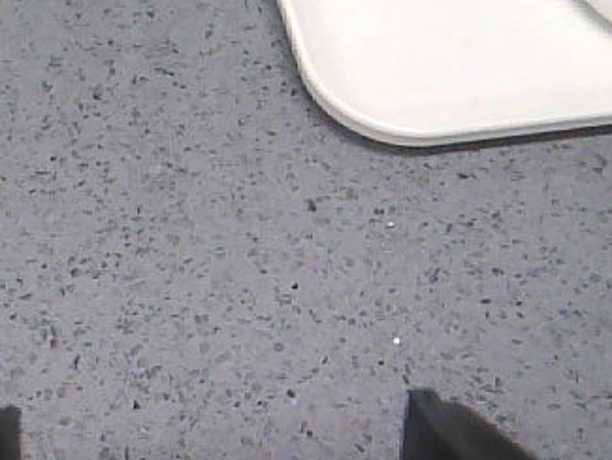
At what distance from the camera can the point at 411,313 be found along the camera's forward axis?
264 millimetres

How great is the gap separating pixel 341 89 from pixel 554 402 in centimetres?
11.1

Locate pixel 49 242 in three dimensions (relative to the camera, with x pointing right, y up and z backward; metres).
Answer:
(-0.071, -0.003, -0.252)

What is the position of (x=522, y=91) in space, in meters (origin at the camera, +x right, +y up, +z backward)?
(0.070, 0.045, -0.313)

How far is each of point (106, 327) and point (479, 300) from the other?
106mm

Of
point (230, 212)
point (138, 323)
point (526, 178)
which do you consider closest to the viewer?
point (138, 323)

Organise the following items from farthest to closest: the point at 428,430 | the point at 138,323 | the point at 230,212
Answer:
the point at 230,212 > the point at 138,323 > the point at 428,430

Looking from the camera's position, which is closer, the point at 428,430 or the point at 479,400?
the point at 428,430

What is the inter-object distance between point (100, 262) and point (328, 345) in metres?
0.067

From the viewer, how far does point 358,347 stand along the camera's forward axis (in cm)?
25.5

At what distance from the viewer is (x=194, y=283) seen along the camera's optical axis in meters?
0.255

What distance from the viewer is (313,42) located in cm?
30.1

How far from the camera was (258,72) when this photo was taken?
0.298 meters

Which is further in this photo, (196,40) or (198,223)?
(196,40)

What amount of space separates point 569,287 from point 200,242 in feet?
0.353

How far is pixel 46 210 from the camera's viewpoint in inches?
10.11

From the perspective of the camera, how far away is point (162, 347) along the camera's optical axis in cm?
24.3

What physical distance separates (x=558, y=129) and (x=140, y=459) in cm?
16.5

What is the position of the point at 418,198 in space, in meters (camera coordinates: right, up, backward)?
(0.034, 0.009, -0.285)

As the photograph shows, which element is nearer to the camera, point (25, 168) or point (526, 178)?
point (25, 168)

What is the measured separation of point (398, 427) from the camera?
0.245 m

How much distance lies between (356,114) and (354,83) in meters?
0.021

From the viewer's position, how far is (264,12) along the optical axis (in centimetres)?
31.1
